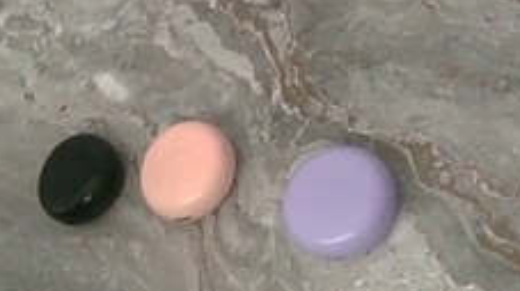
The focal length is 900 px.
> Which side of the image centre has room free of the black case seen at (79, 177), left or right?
right
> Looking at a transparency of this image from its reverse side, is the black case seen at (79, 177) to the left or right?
right
